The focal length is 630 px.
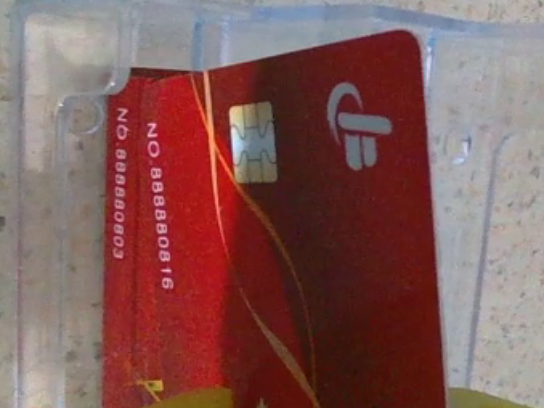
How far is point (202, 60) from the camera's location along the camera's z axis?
0.126 metres

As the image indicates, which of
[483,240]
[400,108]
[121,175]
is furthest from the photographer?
[483,240]

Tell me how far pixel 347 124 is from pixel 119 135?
0.054 meters

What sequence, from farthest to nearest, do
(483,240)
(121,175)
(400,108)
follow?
(483,240)
(121,175)
(400,108)

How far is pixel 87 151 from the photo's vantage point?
0.117m

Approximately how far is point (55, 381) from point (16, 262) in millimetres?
25

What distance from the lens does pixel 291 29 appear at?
0.137 metres

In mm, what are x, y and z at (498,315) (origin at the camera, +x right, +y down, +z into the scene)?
(78, 38, 211)

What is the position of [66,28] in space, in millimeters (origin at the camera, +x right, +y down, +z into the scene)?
(-35, -30, 111)

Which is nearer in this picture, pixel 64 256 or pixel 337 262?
pixel 337 262

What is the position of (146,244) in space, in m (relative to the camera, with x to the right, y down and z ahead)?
(-0.021, 0.007, 0.109)

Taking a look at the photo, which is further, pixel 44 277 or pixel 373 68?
pixel 44 277

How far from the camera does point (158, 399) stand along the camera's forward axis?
111 millimetres

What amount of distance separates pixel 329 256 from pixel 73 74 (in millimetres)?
63

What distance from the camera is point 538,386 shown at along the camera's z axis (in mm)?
237

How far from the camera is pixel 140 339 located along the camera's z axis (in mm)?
113

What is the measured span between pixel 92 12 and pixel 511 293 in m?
0.166

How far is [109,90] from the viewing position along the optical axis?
11.5 centimetres

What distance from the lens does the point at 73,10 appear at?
11.0cm

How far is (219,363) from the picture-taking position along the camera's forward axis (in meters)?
0.096

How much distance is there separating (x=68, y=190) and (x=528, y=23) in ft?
0.489

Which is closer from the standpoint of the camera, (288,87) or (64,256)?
(288,87)

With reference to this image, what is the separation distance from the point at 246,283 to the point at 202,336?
1.5 centimetres
